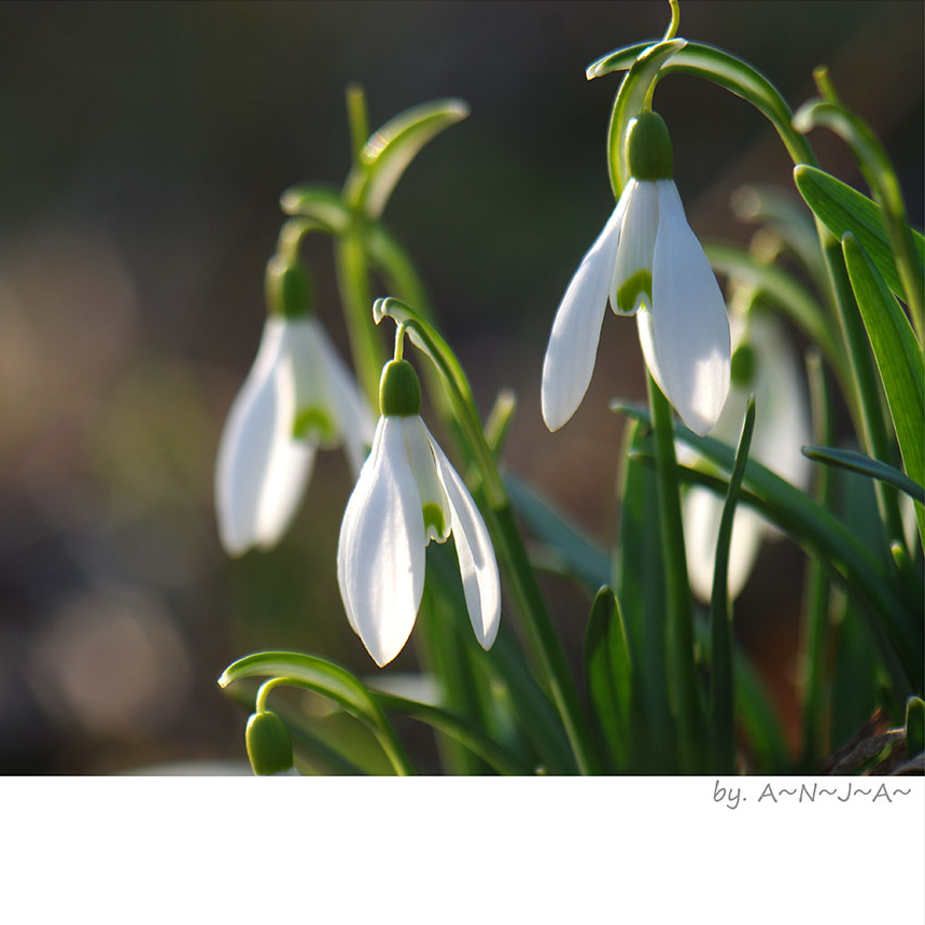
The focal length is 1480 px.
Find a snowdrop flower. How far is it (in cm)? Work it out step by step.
Pixel: (646, 291)
Edges: (653, 112), (683, 420)
Span in pixels = √((683 - 653)² + (420 - 112)²) = 309 px
Actual span ≈ 2.6 cm
Distance = focal length · actual span / span in pixels = 1480 · 2.6 / 309 = 12.5 cm
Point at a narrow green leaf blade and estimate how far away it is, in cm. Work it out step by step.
Pixel: (644, 602)
Edges: (631, 421), (657, 770)
Span in pixels = √((657 - 631)² + (770 - 421)²) = 350 px
Actual span ≈ 3.7 cm
Distance = focal length · actual span / span in pixels = 1480 · 3.7 / 350 = 15.6 cm
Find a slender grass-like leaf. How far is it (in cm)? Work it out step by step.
Pixel: (724, 612)
Edges: (717, 770), (750, 398)
Span in pixels = √((750 - 717)² + (770 - 398)²) = 373 px
Actual span ≈ 3.5 cm
Distance = focal length · actual span / span in pixels = 1480 · 3.5 / 373 = 13.9 cm
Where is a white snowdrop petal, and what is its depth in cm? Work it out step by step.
Pixel: (688, 318)
Edges: (667, 180), (705, 432)
Span in pixels = √((705 - 667)² + (432 - 180)²) = 255 px
Actual span ≈ 2.1 cm
Distance = focal length · actual span / span in pixels = 1480 · 2.1 / 255 = 12.2 cm
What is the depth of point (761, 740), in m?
0.170
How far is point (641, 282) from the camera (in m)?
0.127
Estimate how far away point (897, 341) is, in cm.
13.1
